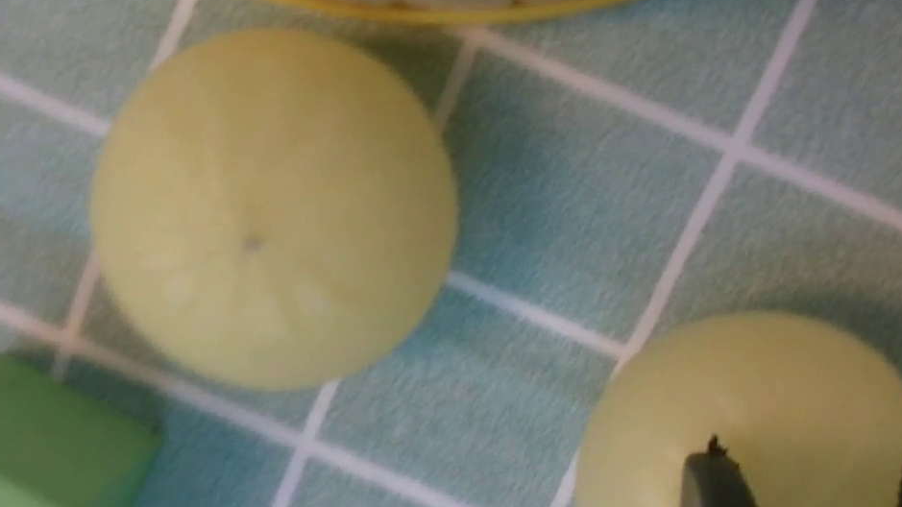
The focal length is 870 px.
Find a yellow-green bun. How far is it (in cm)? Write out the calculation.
Pixel: (276, 198)
Endpoints: (99, 161), (451, 258)
Span in pixels = √((451 − 99)² + (258 − 161)²) = 365 px
True span ≈ 5.2 cm
Distance from the camera = focal length × true span ÷ span in pixels = 870 × 5.2 ÷ 365 = 12.4 cm
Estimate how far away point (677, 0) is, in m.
0.145
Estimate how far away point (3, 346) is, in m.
0.166
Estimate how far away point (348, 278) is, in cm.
12.2
